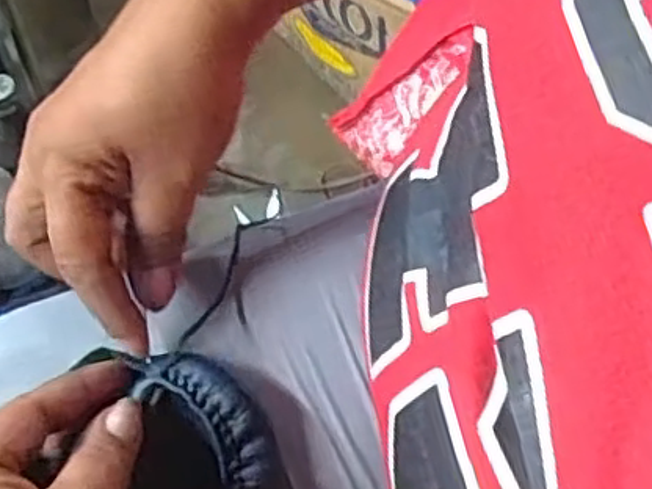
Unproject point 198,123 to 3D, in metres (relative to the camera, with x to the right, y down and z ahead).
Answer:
(-0.045, -0.042, 0.314)

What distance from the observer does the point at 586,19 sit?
17.6cm

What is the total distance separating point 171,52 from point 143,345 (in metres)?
0.108

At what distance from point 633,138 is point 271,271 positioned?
0.725 feet

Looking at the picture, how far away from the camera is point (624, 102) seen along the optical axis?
170 millimetres

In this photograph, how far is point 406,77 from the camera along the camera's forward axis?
24.42 inches

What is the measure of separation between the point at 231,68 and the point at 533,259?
159 millimetres

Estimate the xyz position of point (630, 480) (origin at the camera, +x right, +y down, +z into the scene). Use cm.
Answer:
(5.1, 3.9, 16.0)

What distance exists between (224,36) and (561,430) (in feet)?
0.607

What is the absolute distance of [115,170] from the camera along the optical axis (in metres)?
0.314

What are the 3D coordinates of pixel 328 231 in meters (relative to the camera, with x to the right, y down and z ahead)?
(0.001, -0.006, 0.384)

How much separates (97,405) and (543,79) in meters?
0.210

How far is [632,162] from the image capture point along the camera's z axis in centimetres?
16.9

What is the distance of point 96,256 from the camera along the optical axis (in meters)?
0.323

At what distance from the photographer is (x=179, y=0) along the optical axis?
0.306m

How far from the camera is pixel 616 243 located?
17.1 cm

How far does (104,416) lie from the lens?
32.4 cm

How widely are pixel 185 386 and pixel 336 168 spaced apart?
1.935 ft
